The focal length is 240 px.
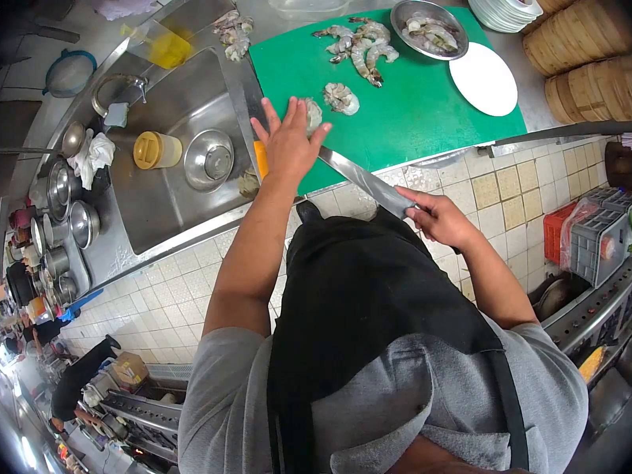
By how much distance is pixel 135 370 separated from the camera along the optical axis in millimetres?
1702

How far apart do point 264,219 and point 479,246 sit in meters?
0.341

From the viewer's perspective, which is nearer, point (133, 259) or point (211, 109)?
point (133, 259)

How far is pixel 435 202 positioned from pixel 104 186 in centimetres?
93.9

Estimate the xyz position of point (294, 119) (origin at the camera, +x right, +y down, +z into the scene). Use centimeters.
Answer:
(-4.0, -21.3, 40.5)

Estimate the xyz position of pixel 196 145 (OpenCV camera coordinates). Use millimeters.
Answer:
(-447, -341, 784)

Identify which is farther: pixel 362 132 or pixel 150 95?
pixel 150 95

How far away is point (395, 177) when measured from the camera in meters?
1.263

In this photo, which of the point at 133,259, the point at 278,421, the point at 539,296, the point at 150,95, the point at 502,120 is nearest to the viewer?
the point at 278,421

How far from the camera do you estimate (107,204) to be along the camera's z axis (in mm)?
587

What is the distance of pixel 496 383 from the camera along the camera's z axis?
0.415ft

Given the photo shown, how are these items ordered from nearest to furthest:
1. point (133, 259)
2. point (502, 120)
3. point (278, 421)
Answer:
point (278, 421) < point (502, 120) < point (133, 259)

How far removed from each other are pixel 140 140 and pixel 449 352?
40.01 inches

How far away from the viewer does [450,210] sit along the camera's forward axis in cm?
36.4

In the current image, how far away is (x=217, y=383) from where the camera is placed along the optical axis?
0.193 meters

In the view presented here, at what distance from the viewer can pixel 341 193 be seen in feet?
4.288

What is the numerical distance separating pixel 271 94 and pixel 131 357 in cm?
265.8

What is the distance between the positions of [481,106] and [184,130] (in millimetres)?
1014

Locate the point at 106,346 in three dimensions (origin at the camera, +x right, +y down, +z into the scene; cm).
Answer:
(-274.7, 142.7, 203.3)

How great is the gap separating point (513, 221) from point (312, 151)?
1.538m

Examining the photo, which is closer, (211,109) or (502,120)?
(502,120)

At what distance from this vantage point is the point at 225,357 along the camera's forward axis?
22.6cm

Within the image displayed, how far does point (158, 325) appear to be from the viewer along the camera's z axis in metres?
1.736
